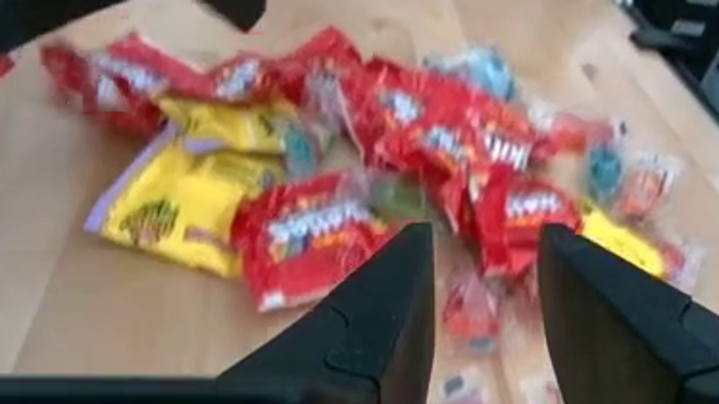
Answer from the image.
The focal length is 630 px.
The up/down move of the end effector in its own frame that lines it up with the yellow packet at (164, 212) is 7.5 centimeters down.
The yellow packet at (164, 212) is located 22.8 centimeters from the end effector's fingertips.
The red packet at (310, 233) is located 20.4 centimeters from the end effector's fingertips.
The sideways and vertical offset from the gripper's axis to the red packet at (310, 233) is 7.3 centimeters left and 8.8 centimeters down.
